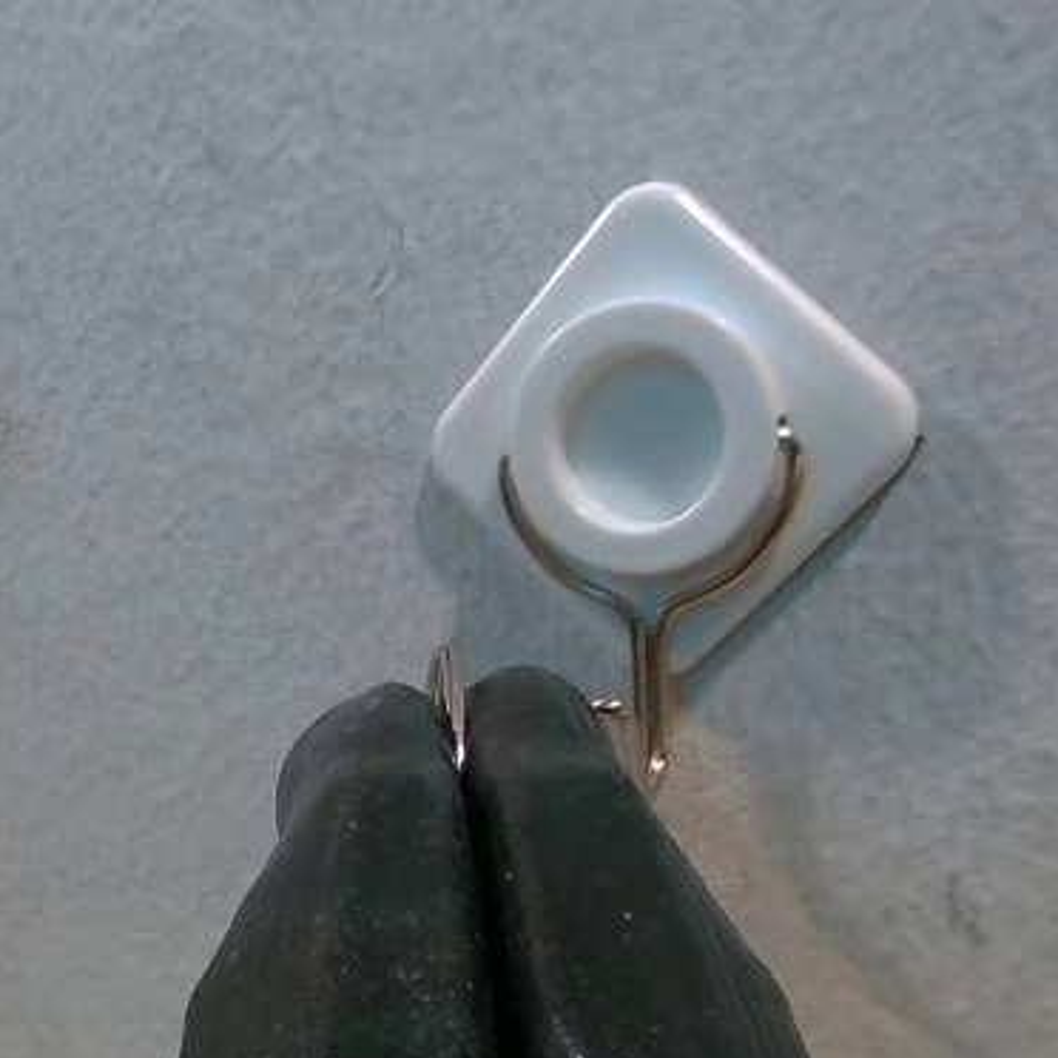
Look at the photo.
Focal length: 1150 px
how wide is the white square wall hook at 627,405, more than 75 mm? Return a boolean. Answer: false
